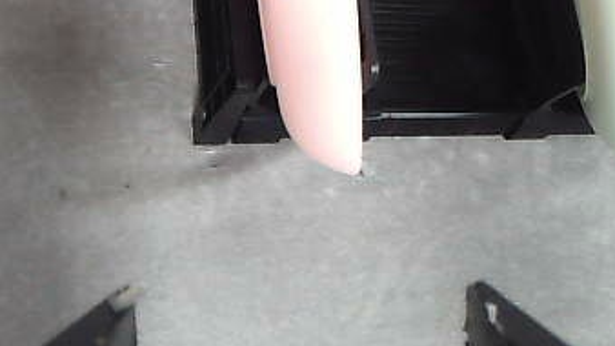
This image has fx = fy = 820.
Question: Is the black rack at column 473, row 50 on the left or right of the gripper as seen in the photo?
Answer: right

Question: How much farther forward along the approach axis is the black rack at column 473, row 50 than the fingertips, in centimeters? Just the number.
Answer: 33.3

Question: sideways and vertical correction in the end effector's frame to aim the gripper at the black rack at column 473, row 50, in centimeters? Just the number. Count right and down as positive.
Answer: [9.3, 5.5]

